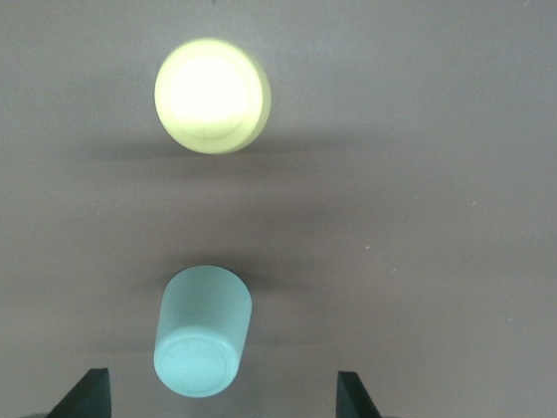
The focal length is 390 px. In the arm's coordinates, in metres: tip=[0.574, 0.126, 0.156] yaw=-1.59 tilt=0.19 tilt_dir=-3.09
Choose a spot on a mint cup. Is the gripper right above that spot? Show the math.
Mint cup: pixel (207, 304)
Going straight down, the gripper lands at: (235, 254)
Error right in the picture ≈ -0.020 m
Error up in the picture ≈ -0.017 m
Picture right, in the arm's axes = (cos(yaw), sin(yaw)) = (cos(-1.59), sin(-1.59)) = (-0.019, -1.000)
Picture up, in the arm's axes = (-sin(yaw), cos(yaw)) = (1.000, -0.019)
Move = error right · picture right + error up · picture up = -0.020 · (-0.019, -1.000) + (-0.017) · (1.000, -0.019) = (-0.017, 0.020) m
New position = tip + move = (0.574, 0.126) + (-0.017, 0.020) = (0.557, 0.146) m
Length of the move = √((-0.017)² + 0.020²) = 0.026 m
Lined up (within 0.02 m)? 0.026 ≥ 0.02, so no
